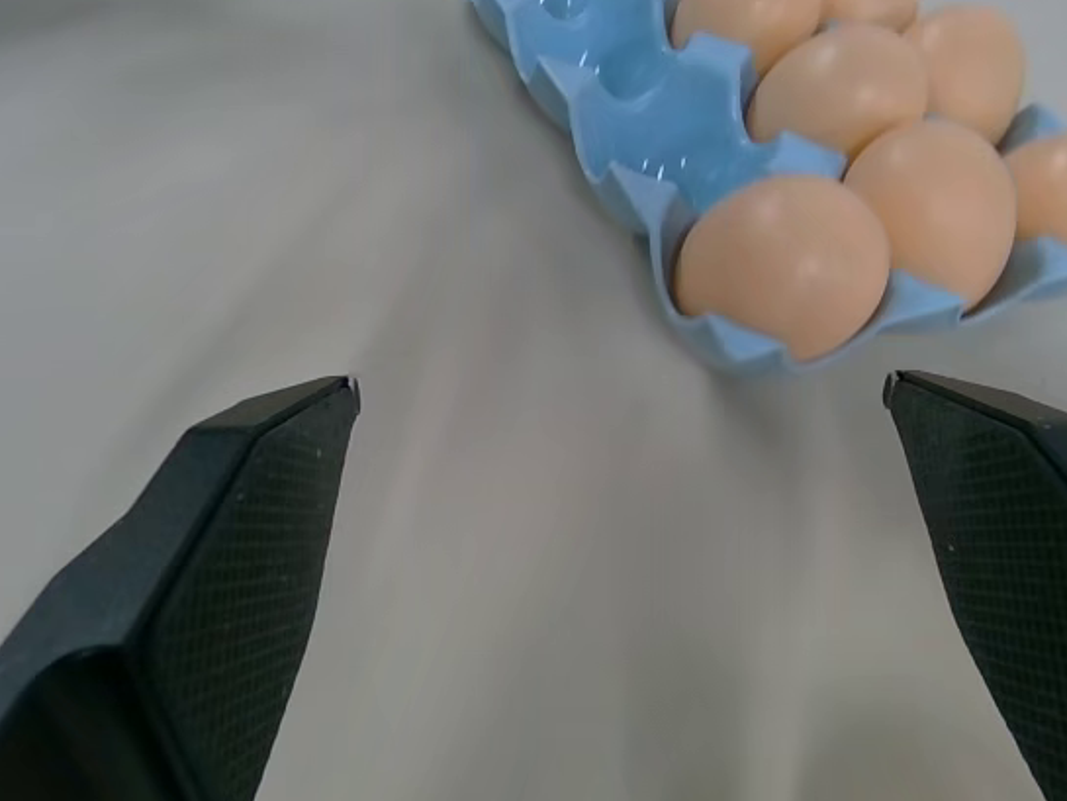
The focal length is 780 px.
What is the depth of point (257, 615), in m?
0.070
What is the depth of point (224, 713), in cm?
6.4
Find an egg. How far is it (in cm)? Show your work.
Pixel: (788, 259)
Opposite edges: (698, 222), (881, 296)
Size in pixels = sqrt((881 - 698)**2 + (296 - 222)**2) = 197 px
Real size ~ 4.3 cm
Depth = focal length * real size / size in pixels = 780 * 4.3 / 197 = 17.0 cm
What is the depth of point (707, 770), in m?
0.126
